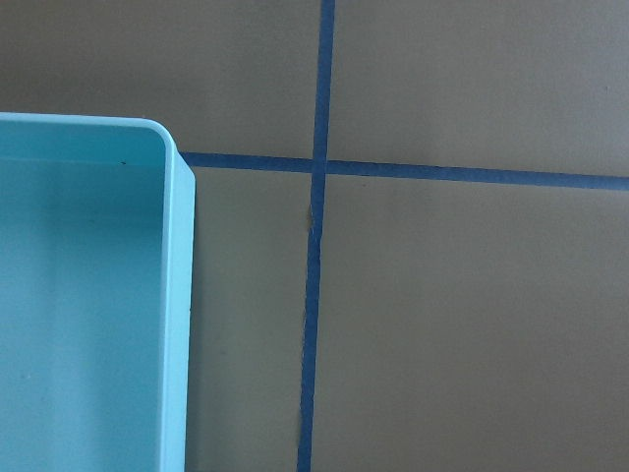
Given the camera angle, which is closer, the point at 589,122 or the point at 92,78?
the point at 92,78

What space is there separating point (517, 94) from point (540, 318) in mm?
170

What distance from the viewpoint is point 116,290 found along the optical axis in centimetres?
32.3

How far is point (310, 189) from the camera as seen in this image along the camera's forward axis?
335 millimetres

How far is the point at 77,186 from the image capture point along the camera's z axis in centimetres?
32.2

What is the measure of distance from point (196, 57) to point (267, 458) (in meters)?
0.298

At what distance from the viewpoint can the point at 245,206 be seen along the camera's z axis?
1.090 ft

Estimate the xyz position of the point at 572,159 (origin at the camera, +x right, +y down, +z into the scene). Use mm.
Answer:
(196, -57, 346)

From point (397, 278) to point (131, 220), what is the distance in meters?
0.198

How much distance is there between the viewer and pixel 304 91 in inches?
13.13

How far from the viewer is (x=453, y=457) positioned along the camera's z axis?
344mm

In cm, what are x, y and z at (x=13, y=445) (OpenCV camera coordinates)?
(-21.4, 15.0, 32.0)

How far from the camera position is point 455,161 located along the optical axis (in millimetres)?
341

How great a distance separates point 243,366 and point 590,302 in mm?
268

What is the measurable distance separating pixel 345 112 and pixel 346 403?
0.216 m

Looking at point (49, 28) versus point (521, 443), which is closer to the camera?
point (49, 28)

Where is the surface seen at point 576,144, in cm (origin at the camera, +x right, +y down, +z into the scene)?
(19.9, -6.9, 34.6)

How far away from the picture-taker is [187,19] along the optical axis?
0.328m

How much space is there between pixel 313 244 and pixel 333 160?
0.209 ft

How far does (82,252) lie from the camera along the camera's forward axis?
0.322m
